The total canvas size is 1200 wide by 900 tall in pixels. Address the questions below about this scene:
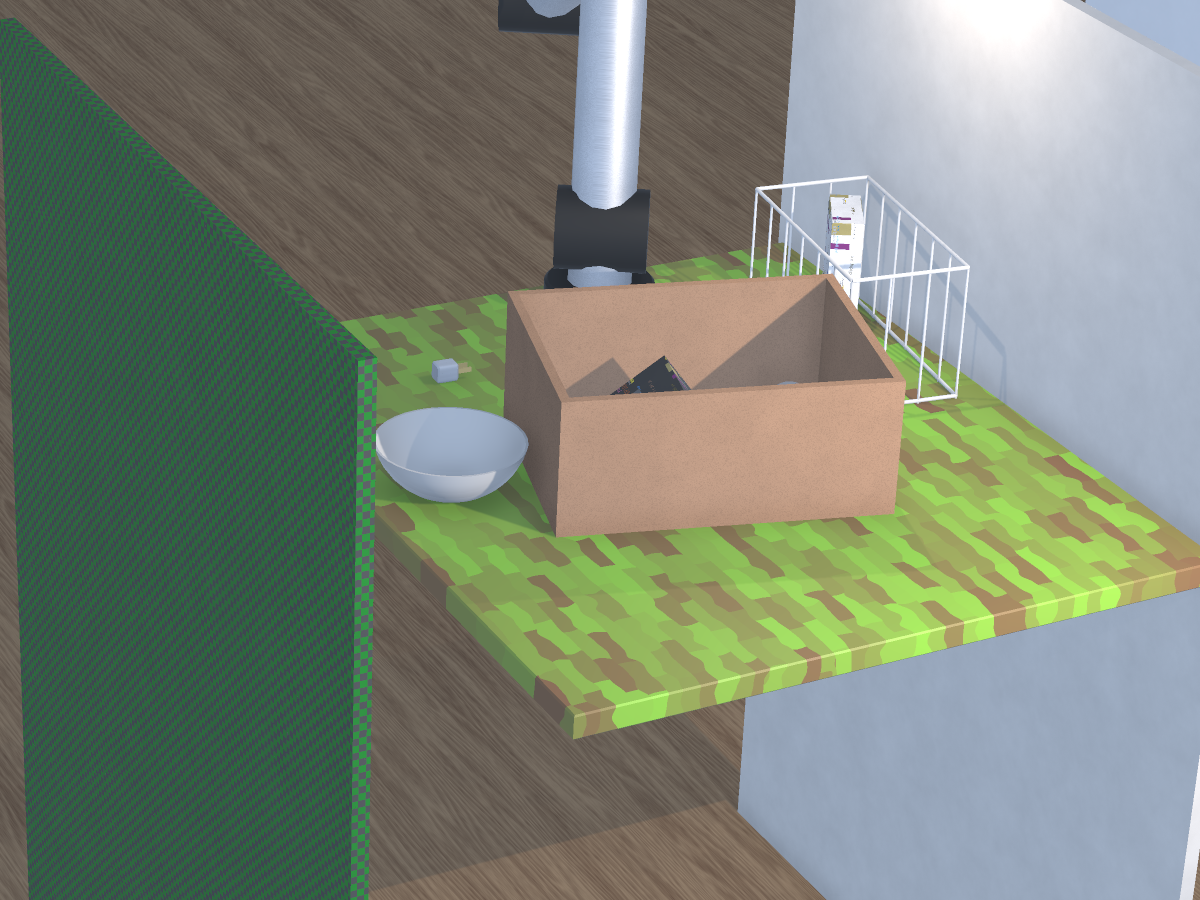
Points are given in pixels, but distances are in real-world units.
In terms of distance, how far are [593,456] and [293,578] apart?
0.504 metres

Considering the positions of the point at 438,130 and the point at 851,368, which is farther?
the point at 438,130

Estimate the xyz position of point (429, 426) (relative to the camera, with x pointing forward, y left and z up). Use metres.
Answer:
(4.194, 0.200, 0.028)

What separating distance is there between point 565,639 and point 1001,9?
3.224ft

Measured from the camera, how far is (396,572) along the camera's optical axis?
19.172ft

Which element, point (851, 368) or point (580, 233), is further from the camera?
point (580, 233)

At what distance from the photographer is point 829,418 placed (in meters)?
4.056

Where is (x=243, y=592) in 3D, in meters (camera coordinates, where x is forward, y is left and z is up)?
(3.765, 0.375, -0.150)

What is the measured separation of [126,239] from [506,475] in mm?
519

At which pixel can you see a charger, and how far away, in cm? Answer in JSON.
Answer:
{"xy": [448, 370], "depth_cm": 438.2}

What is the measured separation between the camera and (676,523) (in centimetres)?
407.4

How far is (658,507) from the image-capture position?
4059mm

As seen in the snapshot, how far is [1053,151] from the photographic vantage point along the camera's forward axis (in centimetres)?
421.4

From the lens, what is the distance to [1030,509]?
163.71 inches

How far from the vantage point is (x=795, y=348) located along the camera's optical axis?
4.339 meters

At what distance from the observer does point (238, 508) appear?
373.2cm

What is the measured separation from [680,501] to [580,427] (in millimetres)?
158

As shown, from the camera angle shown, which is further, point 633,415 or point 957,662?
point 957,662
